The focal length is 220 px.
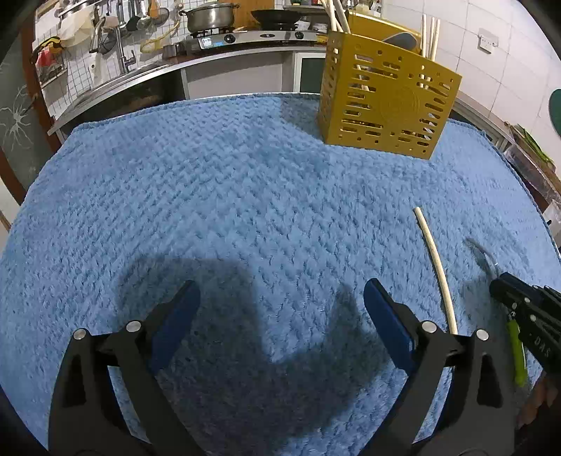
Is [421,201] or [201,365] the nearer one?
[201,365]

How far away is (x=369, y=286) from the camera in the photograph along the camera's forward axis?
4.26 inches

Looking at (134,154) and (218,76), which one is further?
(218,76)

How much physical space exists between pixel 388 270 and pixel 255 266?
9.4 centimetres

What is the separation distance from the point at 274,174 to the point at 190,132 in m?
0.140

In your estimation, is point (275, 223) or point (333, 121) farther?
point (333, 121)

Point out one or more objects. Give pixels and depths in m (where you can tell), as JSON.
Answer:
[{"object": "fluffy blue textured towel", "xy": [246, 182], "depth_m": 0.187}, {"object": "lidded steel pot", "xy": [207, 17]}, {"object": "steel kitchen counter", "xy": [148, 73], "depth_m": 0.575}]

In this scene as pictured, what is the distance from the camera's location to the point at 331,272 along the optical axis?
13.9 cm

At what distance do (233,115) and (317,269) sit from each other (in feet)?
0.791

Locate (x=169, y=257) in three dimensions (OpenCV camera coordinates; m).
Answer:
(-0.079, 0.024, 0.140)

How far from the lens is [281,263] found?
0.467ft

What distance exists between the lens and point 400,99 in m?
0.177

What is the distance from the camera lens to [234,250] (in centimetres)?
14.7

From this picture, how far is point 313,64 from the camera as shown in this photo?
99.3 centimetres

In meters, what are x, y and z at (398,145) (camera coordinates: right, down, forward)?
(0.145, -0.096, 0.226)

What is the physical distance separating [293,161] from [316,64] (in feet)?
3.934

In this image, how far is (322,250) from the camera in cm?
14.9

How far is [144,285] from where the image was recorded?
125mm
